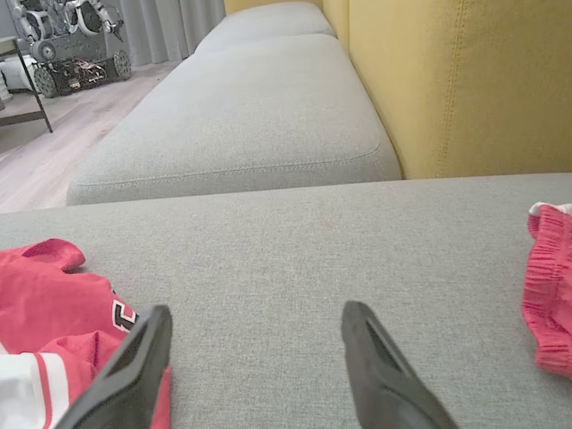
Distance from camera: which is greater, the point at 100,93 or the point at 422,230? Answer in JSON.
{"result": "point at 100,93"}
does the point at 52,410 sit further than 12 inches away from the lens
Answer in JSON.
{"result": false}
Which is closer to where the photo was taken from, the point at 499,98 or the point at 401,382? Answer in JSON.
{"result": "point at 401,382"}
Report the depth value at the point at 321,2. Report lengths in inches. Answer in JSON.
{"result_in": 107.0}
Between the point at 32,101 and the point at 52,410, what's the distance, in inches? Answer in JSON.
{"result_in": 137.7}
